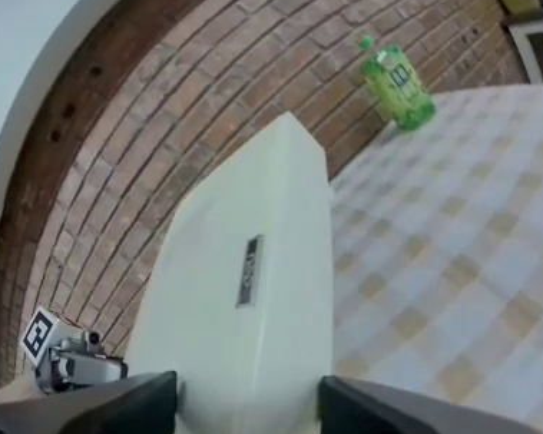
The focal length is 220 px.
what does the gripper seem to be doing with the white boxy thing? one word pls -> Grasping
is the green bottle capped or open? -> The green bottle has its cap on.
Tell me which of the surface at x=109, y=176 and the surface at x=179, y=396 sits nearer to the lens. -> The surface at x=179, y=396.
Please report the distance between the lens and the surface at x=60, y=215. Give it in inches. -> ~17.7 inches.
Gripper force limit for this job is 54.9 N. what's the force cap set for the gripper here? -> 54.9 N
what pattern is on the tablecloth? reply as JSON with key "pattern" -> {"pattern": "checkered"}
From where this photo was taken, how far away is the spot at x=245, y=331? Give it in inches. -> ~2.8 inches.
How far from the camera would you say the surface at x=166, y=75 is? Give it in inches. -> ~17.4 inches.
